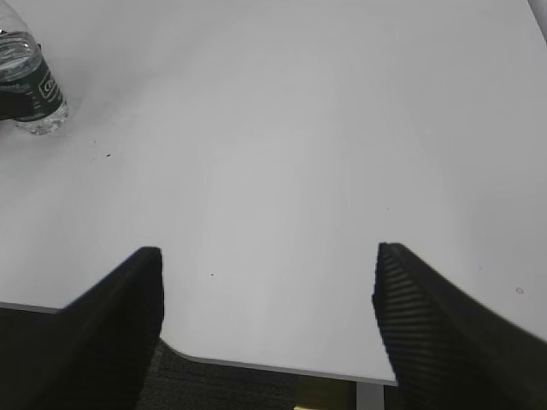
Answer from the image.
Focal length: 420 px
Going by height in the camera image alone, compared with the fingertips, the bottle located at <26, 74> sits higher.
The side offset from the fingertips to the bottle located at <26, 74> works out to 22 centimeters left.
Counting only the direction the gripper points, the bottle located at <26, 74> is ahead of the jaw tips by 31 centimeters.
